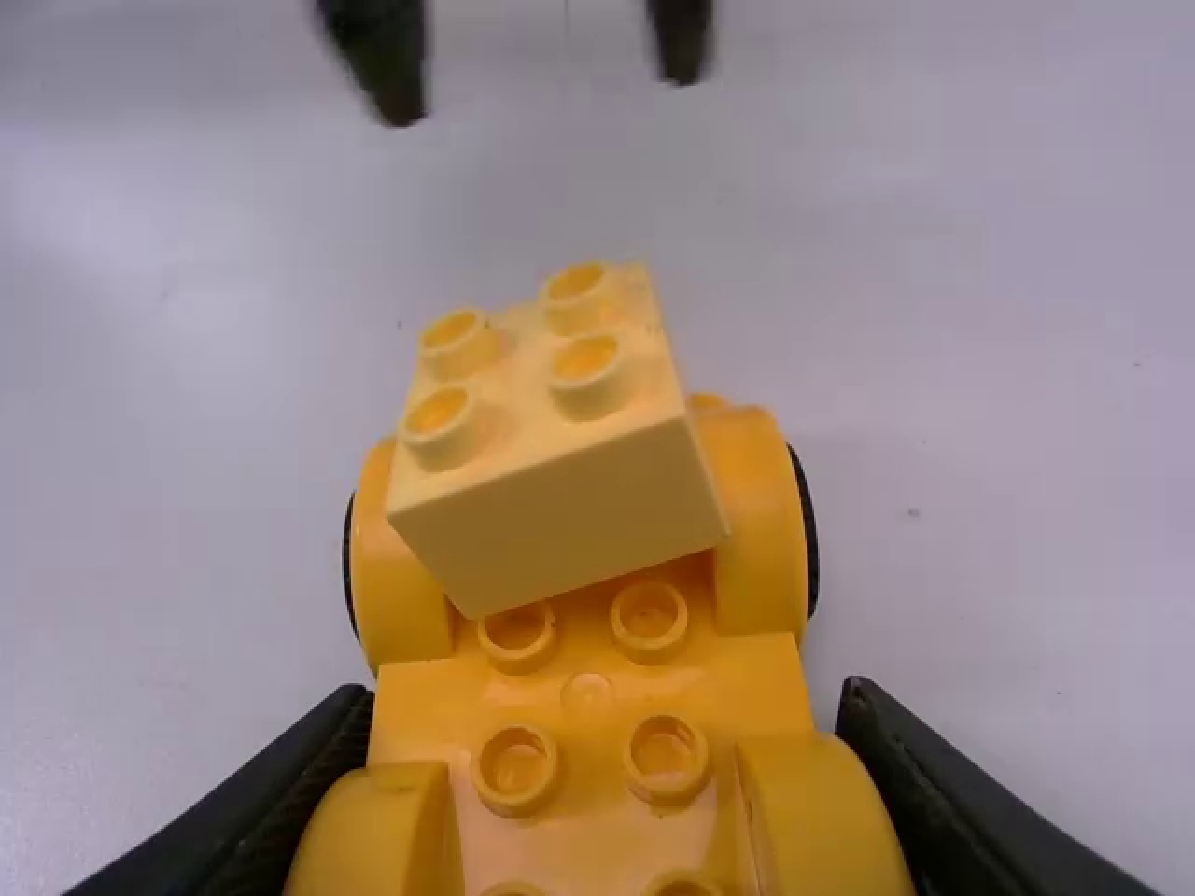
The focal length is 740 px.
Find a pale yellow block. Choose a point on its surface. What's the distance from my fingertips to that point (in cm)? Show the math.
Where the fingertips would meet: pixel (605, 725), depth ≈ 9.5 cm
Pale yellow block: pixel (561, 490), depth ≈ 7.5 cm
Ahead = object depth - fingertip depth = 7.5 - 9.5 = -2.0 cm
Right of the fingertips ≈ -0.5 cm
Down from the fingertips ≈ -3.1 cm
Straight-line distance = √(ahead² + right² + down²) = √((-2.0)² + (-0.5)² + (-3.1)²) = 3.7 cm
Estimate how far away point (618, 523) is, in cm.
7.8
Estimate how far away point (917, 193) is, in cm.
17.3
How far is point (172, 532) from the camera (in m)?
0.133
